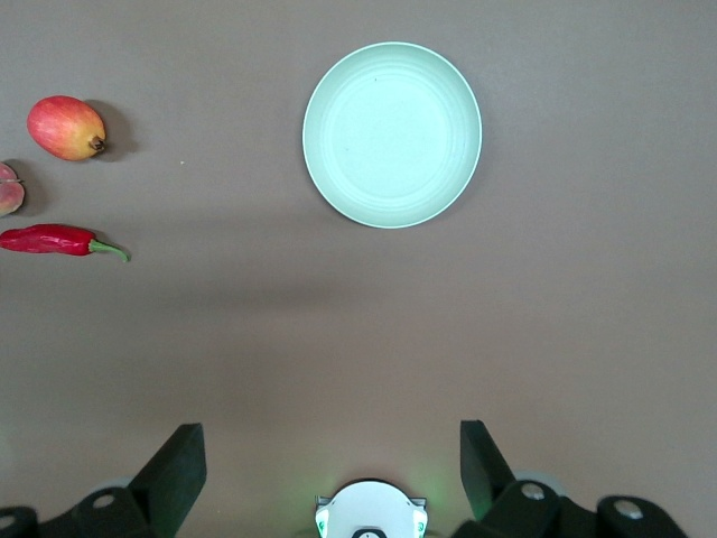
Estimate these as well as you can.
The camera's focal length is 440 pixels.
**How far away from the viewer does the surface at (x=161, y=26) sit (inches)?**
about 21.0 in

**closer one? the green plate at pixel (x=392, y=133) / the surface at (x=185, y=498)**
the surface at (x=185, y=498)

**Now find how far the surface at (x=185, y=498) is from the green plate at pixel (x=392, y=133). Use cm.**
about 49.8 cm

